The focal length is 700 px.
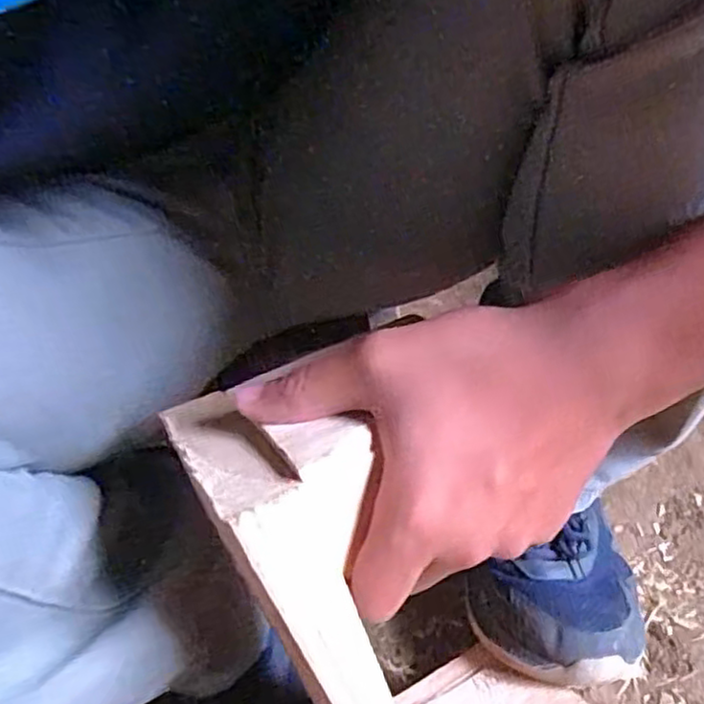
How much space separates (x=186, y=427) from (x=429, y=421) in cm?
11.6

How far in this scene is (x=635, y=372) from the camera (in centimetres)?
22.2

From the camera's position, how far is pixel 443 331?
24.2cm

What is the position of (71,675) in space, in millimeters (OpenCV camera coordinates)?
(-106, 129, 280)

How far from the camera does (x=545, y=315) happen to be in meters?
0.230

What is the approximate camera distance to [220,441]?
28.4 centimetres

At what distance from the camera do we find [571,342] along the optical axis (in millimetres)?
226

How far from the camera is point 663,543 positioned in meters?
0.487

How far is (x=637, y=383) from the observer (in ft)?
0.732

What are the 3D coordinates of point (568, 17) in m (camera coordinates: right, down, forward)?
(0.063, -0.090, 0.207)

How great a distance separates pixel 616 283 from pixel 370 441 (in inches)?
3.94

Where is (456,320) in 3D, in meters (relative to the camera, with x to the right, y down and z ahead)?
(0.038, -0.009, 0.242)

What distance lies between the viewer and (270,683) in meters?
0.415

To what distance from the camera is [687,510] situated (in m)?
0.500
